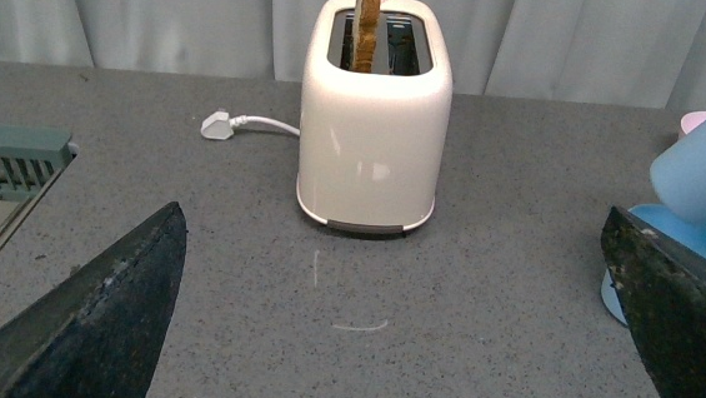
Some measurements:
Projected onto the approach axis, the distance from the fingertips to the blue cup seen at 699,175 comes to 21 cm.
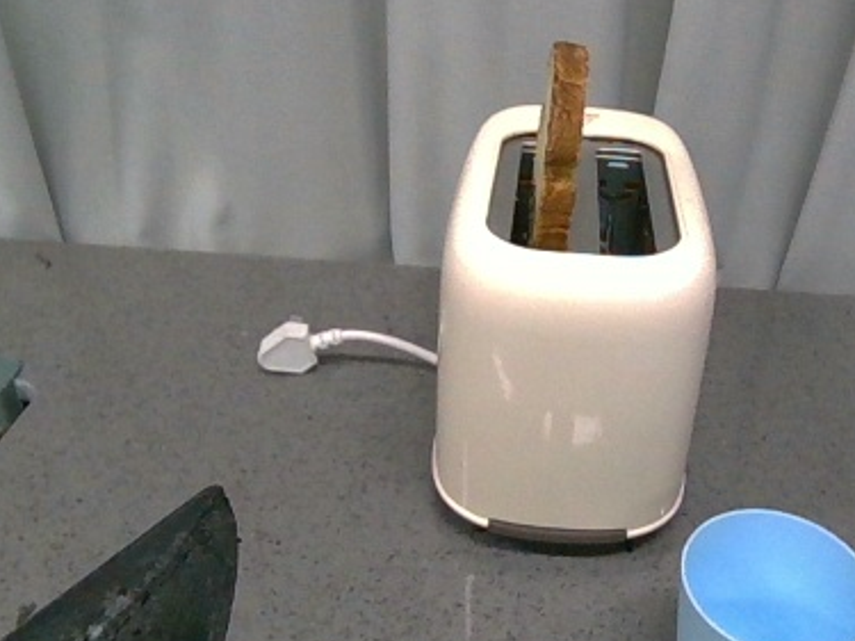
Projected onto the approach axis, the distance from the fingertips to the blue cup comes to 22 cm.
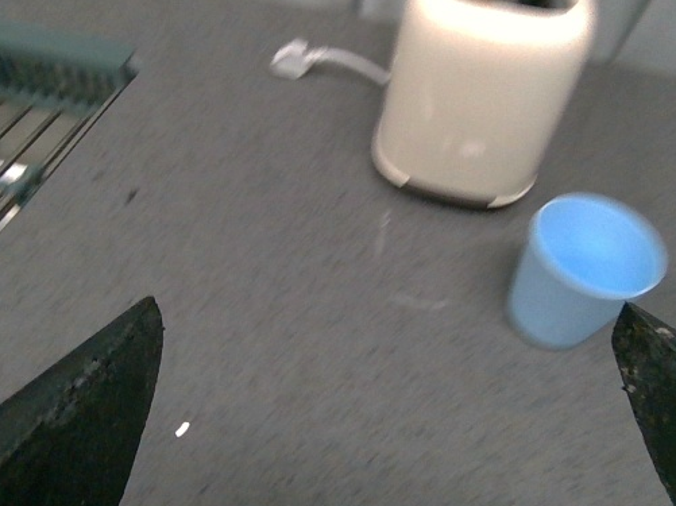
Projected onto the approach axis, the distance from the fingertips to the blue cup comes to 23 cm.
